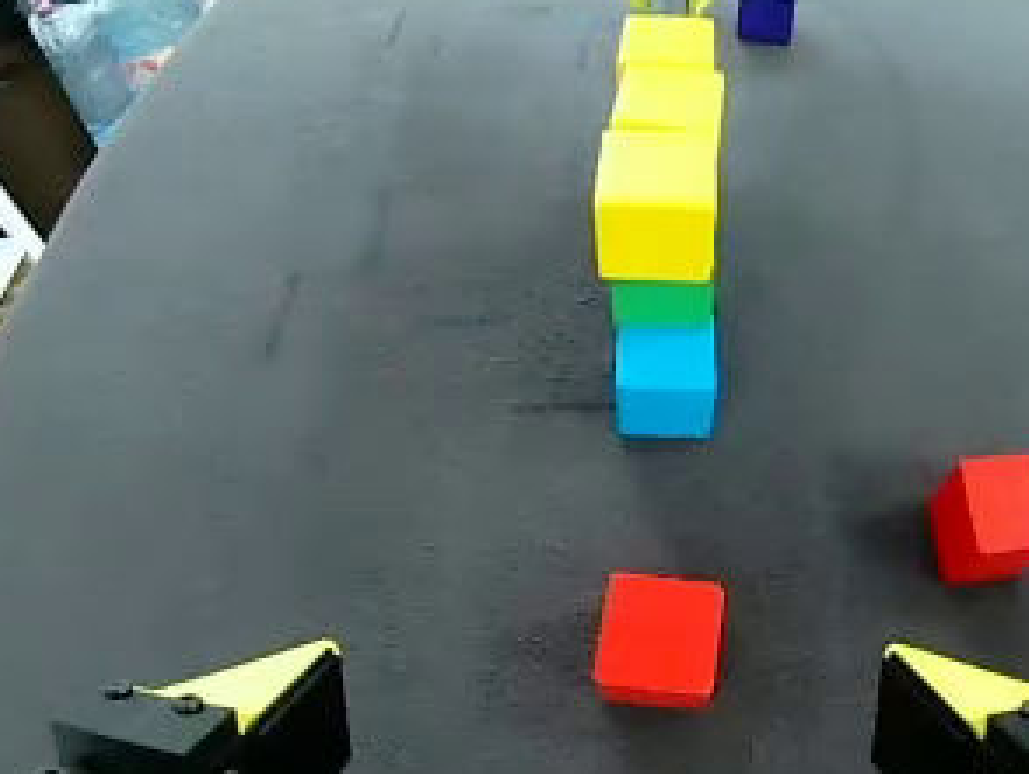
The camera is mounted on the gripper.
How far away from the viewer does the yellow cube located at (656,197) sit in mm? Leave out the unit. 178
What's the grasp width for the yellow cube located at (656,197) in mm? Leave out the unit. 29
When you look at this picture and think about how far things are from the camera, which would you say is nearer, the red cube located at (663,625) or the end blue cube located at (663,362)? red cube
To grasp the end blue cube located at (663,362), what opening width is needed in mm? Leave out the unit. 29
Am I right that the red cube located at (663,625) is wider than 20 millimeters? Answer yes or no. Yes.
